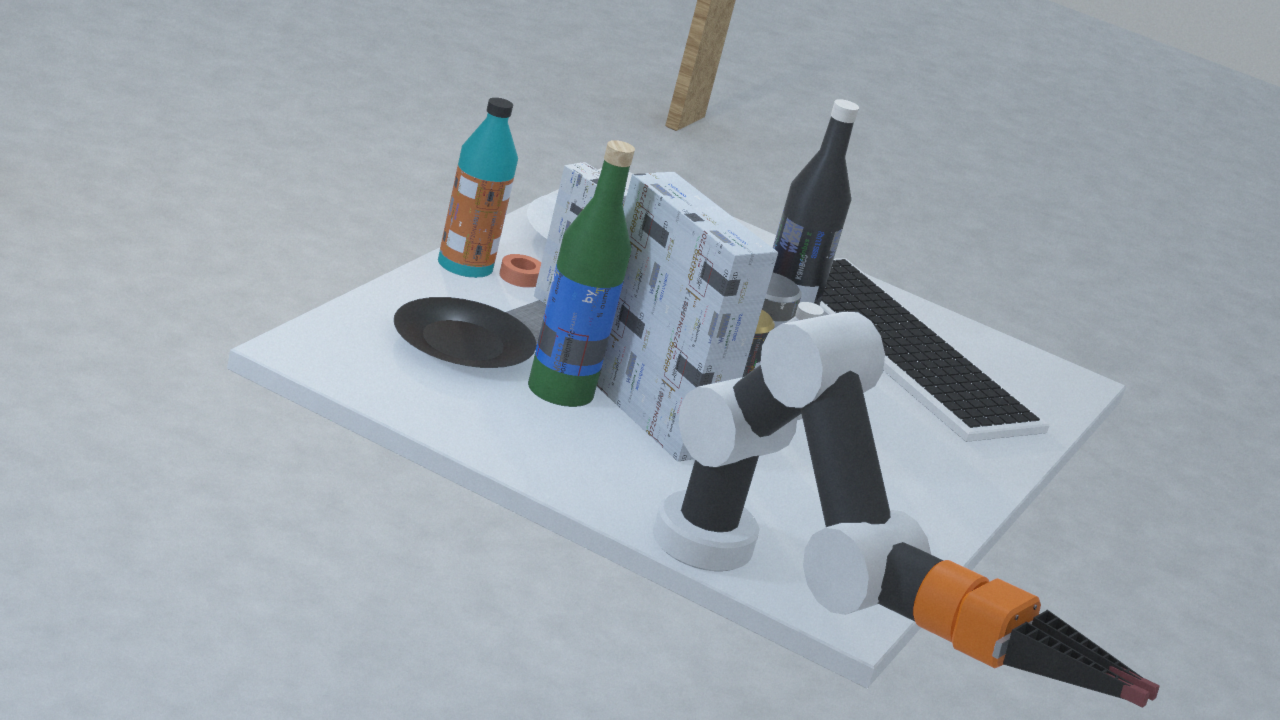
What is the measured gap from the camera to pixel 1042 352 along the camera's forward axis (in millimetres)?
2910

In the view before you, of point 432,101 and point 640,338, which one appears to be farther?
point 432,101

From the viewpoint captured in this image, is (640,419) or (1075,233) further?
(1075,233)

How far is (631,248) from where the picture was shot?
245.2cm

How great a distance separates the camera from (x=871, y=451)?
6.780 ft

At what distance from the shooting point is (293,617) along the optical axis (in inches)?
125.27

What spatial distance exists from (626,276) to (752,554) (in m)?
0.37

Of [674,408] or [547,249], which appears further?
[547,249]

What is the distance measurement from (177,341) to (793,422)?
6.068 feet

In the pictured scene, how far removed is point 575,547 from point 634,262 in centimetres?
115.0

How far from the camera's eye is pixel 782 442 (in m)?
2.22

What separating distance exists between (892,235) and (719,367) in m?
2.66

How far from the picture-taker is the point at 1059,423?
2.73 meters

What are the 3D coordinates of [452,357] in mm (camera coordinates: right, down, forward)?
(-209, -3, 2489)

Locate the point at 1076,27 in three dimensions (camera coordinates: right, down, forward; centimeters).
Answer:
(133.2, -101.5, 681.3)

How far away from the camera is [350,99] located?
494.5cm

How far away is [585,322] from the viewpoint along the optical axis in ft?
7.97
